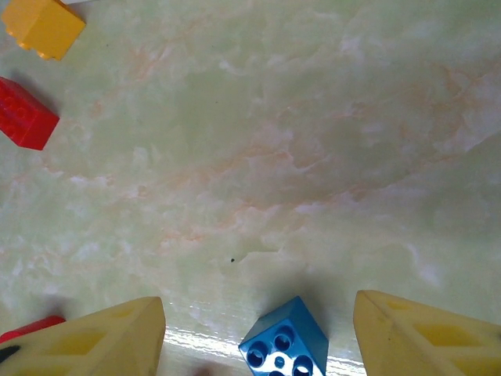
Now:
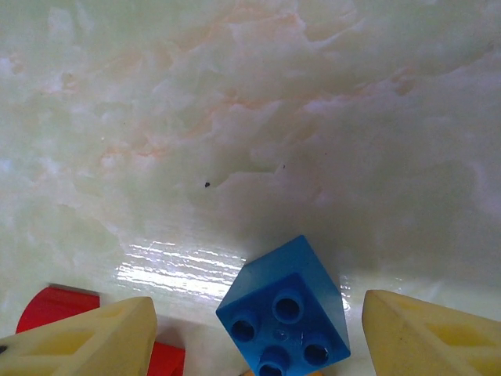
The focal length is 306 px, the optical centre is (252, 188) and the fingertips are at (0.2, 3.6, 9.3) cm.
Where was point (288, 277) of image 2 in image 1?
[285, 321]
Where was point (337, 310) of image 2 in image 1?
[322, 349]
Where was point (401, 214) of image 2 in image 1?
[365, 280]
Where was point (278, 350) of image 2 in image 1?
[277, 373]
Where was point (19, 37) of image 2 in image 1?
[113, 164]
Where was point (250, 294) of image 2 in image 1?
[260, 334]
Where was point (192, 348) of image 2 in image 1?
out of view
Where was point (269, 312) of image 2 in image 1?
[272, 346]
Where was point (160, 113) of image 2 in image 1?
[201, 212]
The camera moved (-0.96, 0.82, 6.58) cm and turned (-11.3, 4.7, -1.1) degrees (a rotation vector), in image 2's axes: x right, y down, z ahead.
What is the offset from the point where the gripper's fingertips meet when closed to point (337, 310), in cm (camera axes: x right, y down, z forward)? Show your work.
Same point in image 1: (322, 349)
Lens distortion: small
Without the rotation = (322, 349) rotated by (11.3, -4.7, 1.1) degrees = (289, 278)
Disparity in x = 289 - 337 = -48 px
Pixels from centre = 289 - 252 = 37 px
Depth = (focal length * move right - pixels from centre * move ahead) / disparity = (306 * (-0.96) - 37 * 6.58) / (-48) = (-293.76 - 243.46) / (-48) = -537.22 / (-48) = 11.2 cm
Right of the camera = (x - centre x) * depth / focal length = (337 - 252) * 11.2 / 306 = 3.1 cm
Down from the camera = (y - centre y) * depth / focal length = (310 - 188) * 11.2 / 306 = 4.5 cm
From the fingertips = (right, down, depth) - fingertips = (3.1, 4.5, 11.2) - (0.2, 3.6, 9.3) = (2.9, 0.9, 1.9) cm
If I closed now, would that point be between the fingertips? maybe
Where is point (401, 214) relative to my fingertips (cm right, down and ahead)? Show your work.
Same point in image 1: (365, 280)
Lens distortion: small
Without the rotation = (365, 280) rotated by (11.3, -4.7, 1.1) degrees = (332, 217)
Disparity in x = 332 - 401 = -69 px
Pixels from centre = 332 - 252 = 80 px
Depth = (focal length * move right - pixels from centre * move ahead) / disparity = (306 * (-0.96) - 80 * 6.58) / (-69) = (-293.76 - 526.4) / (-69) = -820.16 / (-69) = 11.9 cm
Right of the camera = (x - centre x) * depth / focal length = (401 - 252) * 11.9 / 306 = 5.8 cm
Down from the camera = (y - centre y) * depth / focal length = (214 - 188) * 11.9 / 306 = 1.0 cm
From the fingertips = (right, down, depth) - fingertips = (5.8, 1.0, 11.9) - (0.2, 3.6, 9.3) = (5.6, -2.6, 2.6) cm
If I closed now, would that point be between the fingertips? no
